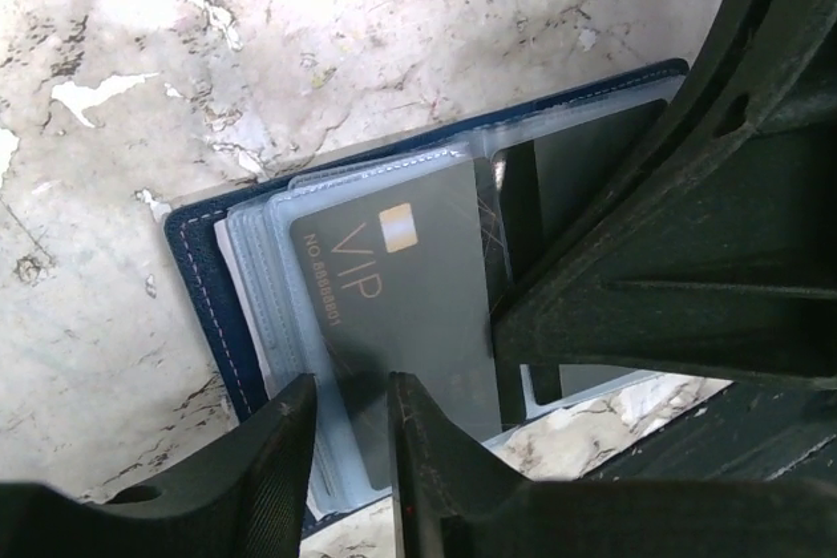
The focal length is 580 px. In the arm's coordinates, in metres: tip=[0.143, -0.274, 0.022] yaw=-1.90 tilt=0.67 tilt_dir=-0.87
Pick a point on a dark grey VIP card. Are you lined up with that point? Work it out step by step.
Dark grey VIP card: at (395, 292)
Going straight down, the gripper lands at: (347, 379)
Error right in the picture ≈ 0.012 m
Error up in the picture ≈ 0.022 m
Picture right, in the arm's axes = (cos(yaw), sin(yaw)) = (cos(-1.90), sin(-1.90)) = (-0.323, -0.946)
Picture up, in the arm's axes = (-sin(yaw), cos(yaw)) = (0.946, -0.323)
Move = error right × picture right + error up × picture up = 0.012 × (-0.323, -0.946) + 0.022 × (0.946, -0.323) = (0.017, -0.018) m
New position = tip + move = (0.143, -0.274) + (0.017, -0.018) = (0.160, -0.292) m
Length of the move = √(0.017² + (-0.018)²) = 0.025 m
Lined up (within 0.02 m)? 0.025 ≥ 0.02, so no
